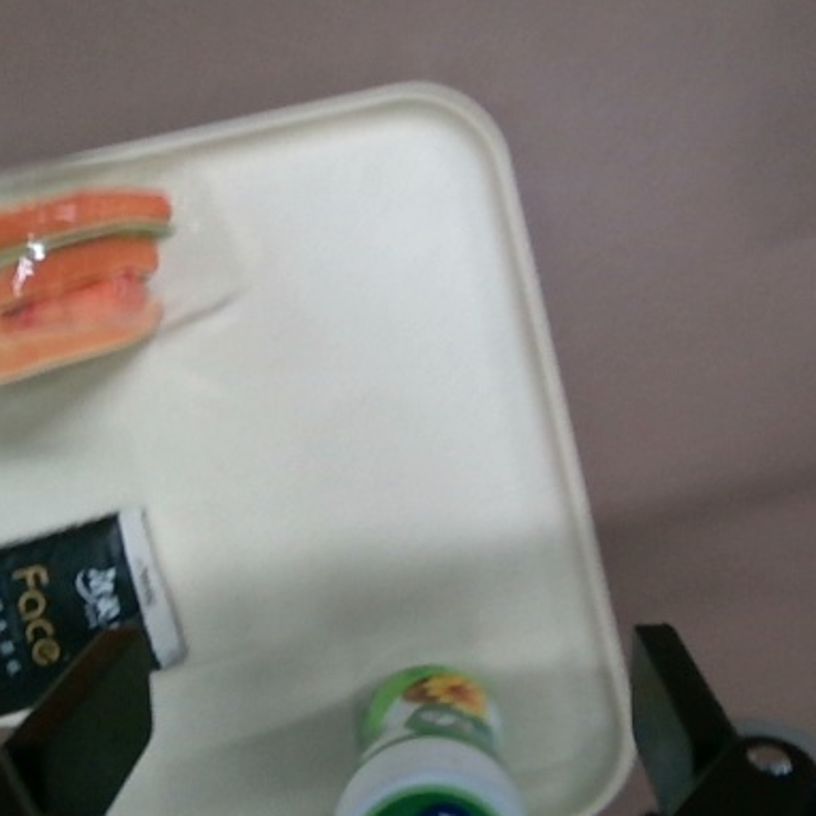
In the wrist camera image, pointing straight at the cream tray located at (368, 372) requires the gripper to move up.
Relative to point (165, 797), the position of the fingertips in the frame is higher.
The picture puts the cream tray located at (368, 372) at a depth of 12 inches.
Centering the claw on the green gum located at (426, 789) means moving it 0 inches to the right and 3 inches down.
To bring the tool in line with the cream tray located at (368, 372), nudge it left.
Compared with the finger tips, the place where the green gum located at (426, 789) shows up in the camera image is lower.
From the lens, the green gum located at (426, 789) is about 8 inches away.
